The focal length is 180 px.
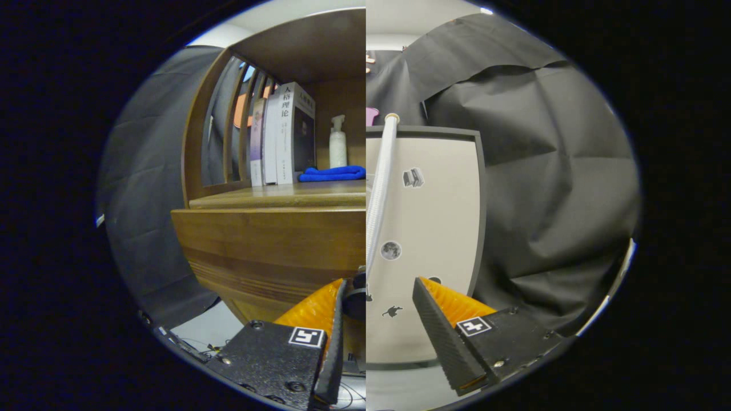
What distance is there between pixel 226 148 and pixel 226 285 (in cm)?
27.9

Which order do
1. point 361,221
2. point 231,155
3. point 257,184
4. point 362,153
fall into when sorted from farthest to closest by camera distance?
point 362,153, point 257,184, point 231,155, point 361,221

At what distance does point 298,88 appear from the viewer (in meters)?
0.315

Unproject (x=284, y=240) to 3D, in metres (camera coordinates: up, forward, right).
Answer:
(-0.037, 0.162, -0.084)

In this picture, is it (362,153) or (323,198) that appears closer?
(323,198)

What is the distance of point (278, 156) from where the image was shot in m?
0.335

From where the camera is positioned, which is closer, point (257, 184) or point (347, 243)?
point (347, 243)

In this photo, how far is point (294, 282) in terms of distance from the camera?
0.561 feet

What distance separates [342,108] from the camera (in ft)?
1.511

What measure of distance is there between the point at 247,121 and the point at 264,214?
315mm

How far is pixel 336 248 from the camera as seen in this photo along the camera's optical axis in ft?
0.527

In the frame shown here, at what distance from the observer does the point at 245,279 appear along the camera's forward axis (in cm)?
17.6

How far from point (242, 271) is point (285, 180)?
230 mm

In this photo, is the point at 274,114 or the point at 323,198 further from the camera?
the point at 274,114

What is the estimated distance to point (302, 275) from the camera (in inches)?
6.64

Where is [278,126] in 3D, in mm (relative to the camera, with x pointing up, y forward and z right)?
(198, 319, -195)

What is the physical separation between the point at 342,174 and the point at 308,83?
1.352 ft

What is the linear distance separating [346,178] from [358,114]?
26.7 centimetres

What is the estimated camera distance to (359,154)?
494mm

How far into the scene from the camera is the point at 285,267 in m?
0.168

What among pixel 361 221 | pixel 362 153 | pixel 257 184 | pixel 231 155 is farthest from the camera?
pixel 362 153

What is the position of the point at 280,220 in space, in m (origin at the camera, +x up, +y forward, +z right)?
(-0.014, 0.158, -0.085)

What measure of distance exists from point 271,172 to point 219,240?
0.220 metres
